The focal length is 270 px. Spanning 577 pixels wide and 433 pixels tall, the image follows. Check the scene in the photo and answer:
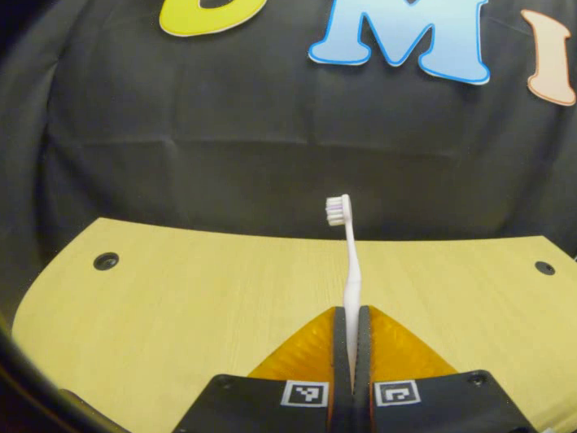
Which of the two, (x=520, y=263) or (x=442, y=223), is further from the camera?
(x=442, y=223)

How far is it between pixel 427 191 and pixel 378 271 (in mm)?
344

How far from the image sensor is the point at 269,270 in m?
0.44

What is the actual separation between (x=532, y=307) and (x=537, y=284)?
0.10 m

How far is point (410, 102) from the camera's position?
0.54 m

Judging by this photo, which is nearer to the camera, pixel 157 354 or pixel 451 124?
pixel 157 354

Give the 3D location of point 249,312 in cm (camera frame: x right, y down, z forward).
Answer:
(-6.1, 15.5, 35.0)

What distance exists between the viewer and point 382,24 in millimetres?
457

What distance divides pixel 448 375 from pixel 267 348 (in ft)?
0.92

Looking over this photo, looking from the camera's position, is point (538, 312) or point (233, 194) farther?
point (233, 194)

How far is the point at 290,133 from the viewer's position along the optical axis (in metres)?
0.61

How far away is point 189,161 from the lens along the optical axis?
0.66m

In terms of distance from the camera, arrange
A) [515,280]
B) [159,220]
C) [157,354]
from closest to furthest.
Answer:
[157,354], [515,280], [159,220]

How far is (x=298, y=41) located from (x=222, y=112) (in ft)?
0.92

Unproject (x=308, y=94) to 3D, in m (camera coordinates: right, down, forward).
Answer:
(0.038, -0.333, 0.568)

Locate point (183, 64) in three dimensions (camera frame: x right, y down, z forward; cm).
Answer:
(-31.3, -44.4, 55.2)

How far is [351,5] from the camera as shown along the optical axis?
445 mm

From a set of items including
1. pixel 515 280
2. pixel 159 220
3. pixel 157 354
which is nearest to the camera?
pixel 157 354

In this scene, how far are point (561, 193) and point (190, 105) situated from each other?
1.29 meters

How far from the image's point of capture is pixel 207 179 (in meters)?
0.67

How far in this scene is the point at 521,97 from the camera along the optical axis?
46.5 cm

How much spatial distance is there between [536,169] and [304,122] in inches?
30.72

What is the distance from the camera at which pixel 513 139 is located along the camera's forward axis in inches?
20.88
